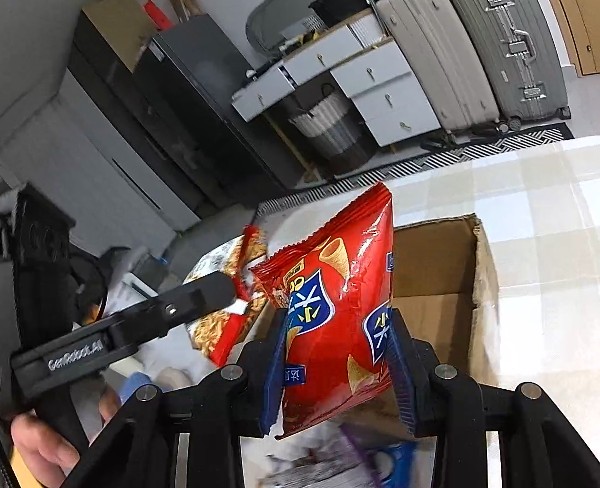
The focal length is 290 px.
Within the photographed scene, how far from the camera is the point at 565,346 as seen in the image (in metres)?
0.17

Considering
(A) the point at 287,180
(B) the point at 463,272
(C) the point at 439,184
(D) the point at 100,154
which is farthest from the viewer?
(D) the point at 100,154

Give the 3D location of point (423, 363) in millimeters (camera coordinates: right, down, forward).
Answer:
(38, 38, 80)

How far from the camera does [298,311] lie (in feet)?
0.36

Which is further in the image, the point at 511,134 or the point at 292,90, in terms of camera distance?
the point at 292,90

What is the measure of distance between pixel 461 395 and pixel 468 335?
0.22 meters

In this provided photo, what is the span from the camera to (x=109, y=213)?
2.82 metres

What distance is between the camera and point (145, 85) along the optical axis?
1.75 m

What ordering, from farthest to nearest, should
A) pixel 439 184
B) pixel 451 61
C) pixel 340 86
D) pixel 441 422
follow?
pixel 340 86
pixel 451 61
pixel 439 184
pixel 441 422

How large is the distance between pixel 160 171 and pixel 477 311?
9.828 feet

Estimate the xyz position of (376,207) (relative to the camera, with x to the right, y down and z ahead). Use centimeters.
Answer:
(3.0, -1.5, 11.3)

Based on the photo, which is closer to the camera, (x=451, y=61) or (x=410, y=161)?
(x=451, y=61)

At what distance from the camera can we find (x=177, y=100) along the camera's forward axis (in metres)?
1.77

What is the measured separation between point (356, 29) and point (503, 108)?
78.0cm

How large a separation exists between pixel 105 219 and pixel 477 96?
11.557ft

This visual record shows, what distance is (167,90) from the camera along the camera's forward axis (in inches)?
67.64

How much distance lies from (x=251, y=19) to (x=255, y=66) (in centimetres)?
38.1

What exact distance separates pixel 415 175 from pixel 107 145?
10.760 ft

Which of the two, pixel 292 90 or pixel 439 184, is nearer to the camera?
pixel 439 184

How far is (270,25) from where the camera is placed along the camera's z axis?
1505 mm

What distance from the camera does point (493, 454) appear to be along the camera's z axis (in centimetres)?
15.5

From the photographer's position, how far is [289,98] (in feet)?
5.39

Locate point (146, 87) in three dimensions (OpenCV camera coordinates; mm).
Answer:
(-1205, -1167, 1765)
